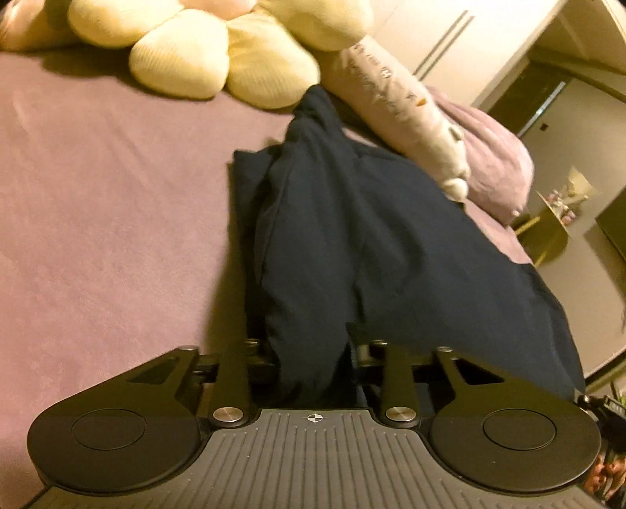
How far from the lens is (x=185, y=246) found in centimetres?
20.0

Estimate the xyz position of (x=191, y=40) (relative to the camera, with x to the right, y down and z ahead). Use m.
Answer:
(-0.161, -0.283, 0.274)

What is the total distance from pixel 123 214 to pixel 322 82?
0.455 m

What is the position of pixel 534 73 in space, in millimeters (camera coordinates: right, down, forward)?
(2655, -2269, 2235)

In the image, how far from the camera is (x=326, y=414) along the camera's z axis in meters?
0.062

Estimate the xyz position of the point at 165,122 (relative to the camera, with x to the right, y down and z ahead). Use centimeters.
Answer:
(-16.7, -15.3, 26.9)

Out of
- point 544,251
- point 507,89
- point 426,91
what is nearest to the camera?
point 426,91

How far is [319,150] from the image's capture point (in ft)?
0.693

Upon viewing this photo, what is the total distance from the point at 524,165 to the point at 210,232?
912 millimetres

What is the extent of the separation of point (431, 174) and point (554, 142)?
262.7 cm

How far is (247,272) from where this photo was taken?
8.25 inches

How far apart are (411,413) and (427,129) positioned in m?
0.578

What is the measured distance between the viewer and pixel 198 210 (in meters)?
0.226

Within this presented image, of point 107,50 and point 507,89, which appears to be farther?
point 507,89

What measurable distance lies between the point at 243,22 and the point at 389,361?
0.509m

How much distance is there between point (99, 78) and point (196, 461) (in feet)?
1.408

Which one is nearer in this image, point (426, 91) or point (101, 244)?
point (101, 244)

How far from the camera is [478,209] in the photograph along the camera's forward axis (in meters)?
0.723

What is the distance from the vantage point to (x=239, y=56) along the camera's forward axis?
355mm

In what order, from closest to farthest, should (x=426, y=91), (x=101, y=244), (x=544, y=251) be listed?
(x=101, y=244), (x=426, y=91), (x=544, y=251)

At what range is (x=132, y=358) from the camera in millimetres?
136

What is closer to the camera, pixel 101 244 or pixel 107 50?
pixel 101 244

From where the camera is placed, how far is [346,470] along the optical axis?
4.5 cm
